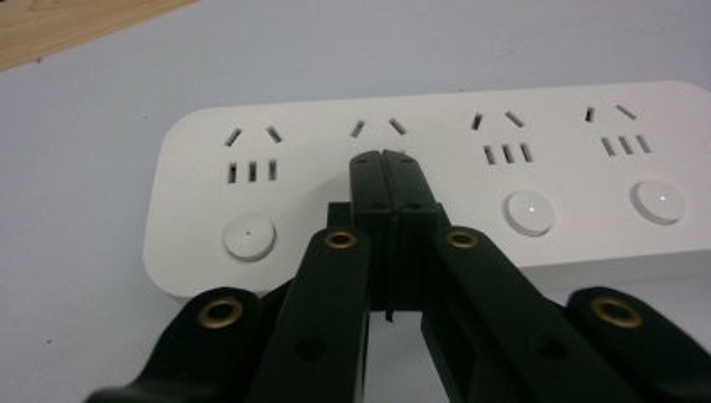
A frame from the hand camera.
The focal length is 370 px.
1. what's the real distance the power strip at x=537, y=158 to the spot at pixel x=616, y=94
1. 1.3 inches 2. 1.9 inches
2
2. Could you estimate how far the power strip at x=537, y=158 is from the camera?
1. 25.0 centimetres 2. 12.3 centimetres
2
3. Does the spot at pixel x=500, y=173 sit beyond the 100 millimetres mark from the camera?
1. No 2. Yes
2
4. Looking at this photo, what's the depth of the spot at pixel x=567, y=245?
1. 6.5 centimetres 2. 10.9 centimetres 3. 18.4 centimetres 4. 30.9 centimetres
2
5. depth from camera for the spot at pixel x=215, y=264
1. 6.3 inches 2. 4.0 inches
2
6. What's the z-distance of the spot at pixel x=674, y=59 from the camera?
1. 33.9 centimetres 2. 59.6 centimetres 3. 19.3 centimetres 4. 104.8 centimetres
3
